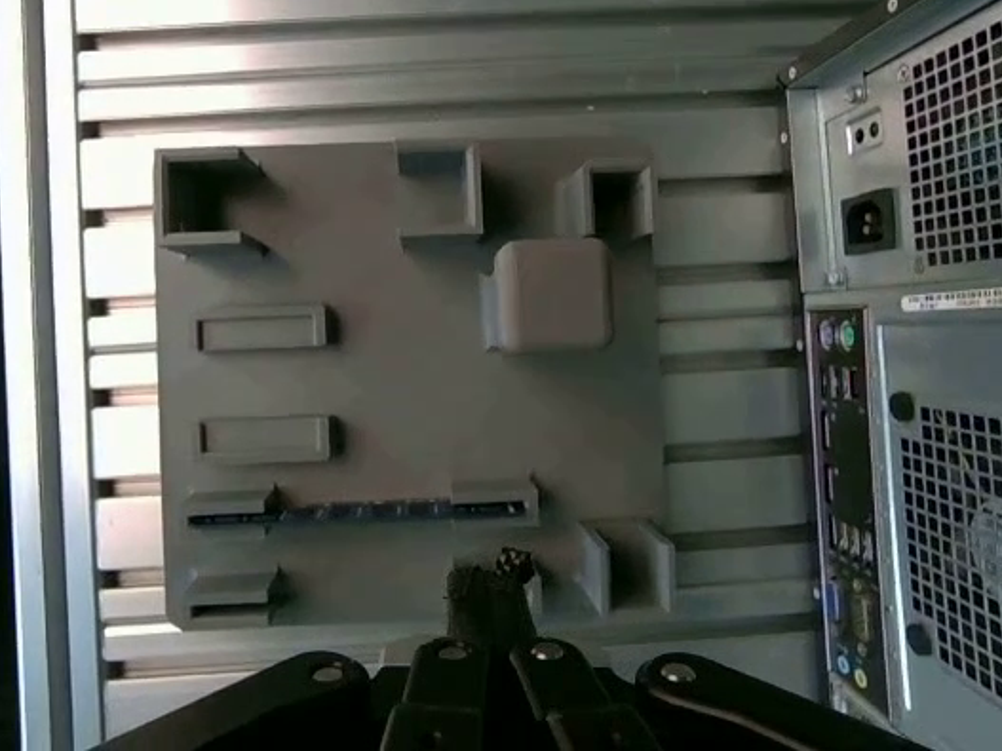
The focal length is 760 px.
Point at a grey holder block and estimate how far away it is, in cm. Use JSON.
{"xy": [198, 181], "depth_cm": 32.0}
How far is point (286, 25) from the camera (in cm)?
33.7
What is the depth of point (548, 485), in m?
0.327
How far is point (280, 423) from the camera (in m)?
0.316
